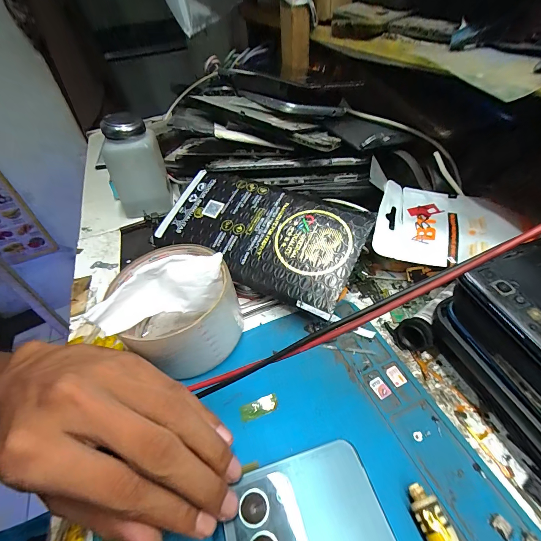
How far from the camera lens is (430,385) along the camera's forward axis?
193 mm

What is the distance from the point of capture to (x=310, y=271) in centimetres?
21.4

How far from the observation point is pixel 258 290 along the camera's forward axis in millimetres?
223

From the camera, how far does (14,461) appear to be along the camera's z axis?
11.2 cm

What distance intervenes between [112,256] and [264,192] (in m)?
0.17

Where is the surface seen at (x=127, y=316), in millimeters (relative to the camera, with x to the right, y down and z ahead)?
(-94, 30, 196)

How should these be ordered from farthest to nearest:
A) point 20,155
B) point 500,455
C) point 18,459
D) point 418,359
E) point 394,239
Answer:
point 20,155 > point 394,239 > point 418,359 > point 500,455 > point 18,459

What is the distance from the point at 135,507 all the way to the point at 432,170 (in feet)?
0.96

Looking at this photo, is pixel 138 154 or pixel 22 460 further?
pixel 138 154

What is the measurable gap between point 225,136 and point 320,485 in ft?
0.91

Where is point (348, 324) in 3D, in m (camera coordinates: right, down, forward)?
(0.040, 0.027, 0.152)

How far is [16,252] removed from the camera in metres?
1.28

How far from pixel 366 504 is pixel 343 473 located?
0.01 metres

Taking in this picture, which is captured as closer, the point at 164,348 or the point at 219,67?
the point at 164,348

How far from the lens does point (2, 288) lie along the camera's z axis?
1.32 meters

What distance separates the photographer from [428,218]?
23.4 centimetres

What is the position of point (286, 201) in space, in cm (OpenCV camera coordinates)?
(1.3, -5.6, 24.3)

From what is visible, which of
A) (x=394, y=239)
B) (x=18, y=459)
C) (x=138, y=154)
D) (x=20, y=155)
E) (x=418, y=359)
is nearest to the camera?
(x=18, y=459)

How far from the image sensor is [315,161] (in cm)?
26.7

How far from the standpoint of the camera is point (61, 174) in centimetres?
115.4

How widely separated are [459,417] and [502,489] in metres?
0.04

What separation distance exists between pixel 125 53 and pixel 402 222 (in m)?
2.28

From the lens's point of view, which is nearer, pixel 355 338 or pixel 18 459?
pixel 18 459
